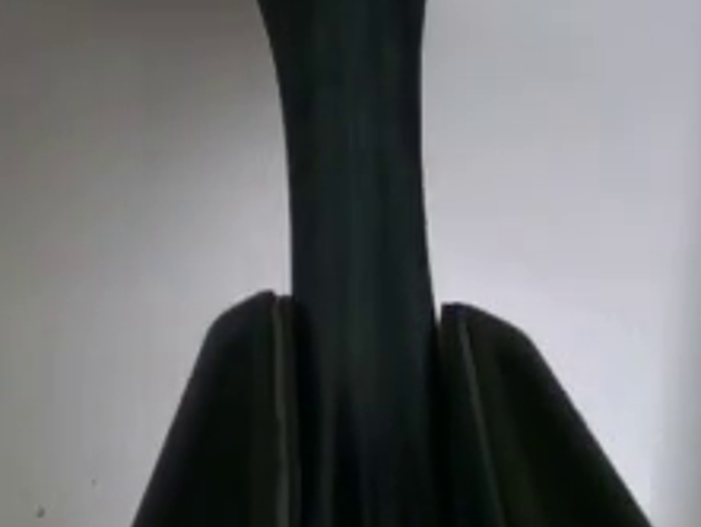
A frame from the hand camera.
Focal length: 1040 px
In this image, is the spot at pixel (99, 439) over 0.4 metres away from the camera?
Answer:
No
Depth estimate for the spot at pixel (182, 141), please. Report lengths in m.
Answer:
0.249 metres
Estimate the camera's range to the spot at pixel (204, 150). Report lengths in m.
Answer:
0.249 metres
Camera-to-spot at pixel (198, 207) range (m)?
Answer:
0.251 metres
